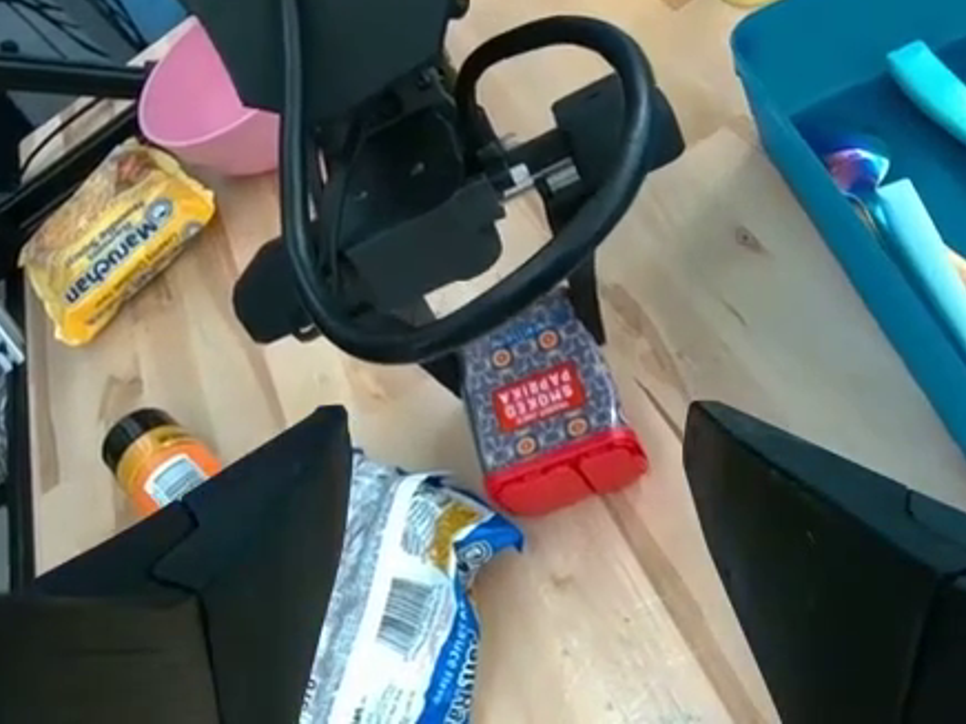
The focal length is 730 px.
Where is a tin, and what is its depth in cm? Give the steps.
Pixel: (550, 406)
Edge pixels: (472, 436), (613, 377)
Span in pixels = sqrt((613 - 472)**2 + (436 - 377)**2) = 153 px
Actual span ~ 6.5 cm
Distance = focal length * actual span / span in pixels = 730 * 6.5 / 153 = 31.0 cm
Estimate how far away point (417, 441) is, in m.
0.372
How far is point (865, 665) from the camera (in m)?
0.073
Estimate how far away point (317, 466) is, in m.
0.087
